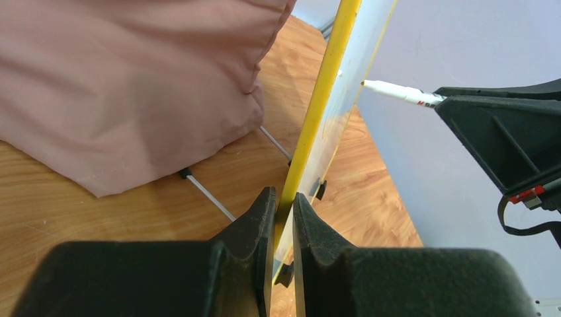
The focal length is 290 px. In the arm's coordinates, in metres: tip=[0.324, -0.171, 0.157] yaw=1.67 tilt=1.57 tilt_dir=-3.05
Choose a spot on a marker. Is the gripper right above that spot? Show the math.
Marker: at (397, 92)
Where the gripper would land: (284, 196)
Gap right in the picture ≈ 0.042 m
Gap up in the picture ≈ 0.072 m
Picture right, in the arm's axes = (cos(yaw), sin(yaw)) = (cos(1.67), sin(1.67)) = (-0.099, 0.995)
Picture up, in the arm's axes = (-sin(yaw), cos(yaw)) = (-0.995, -0.099)
Move = gap right × picture right + gap up × picture up = 0.042 × (-0.099, 0.995) + 0.072 × (-0.995, -0.099) = (-0.076, 0.035) m
New position = tip + move = (0.324, -0.171) + (-0.076, 0.035) = (0.248, -0.136) m
Distance to move = √((-0.076)² + 0.035²) = 0.084 m
Lined up (within 0.02 m)? 0.084 ≥ 0.02, so no
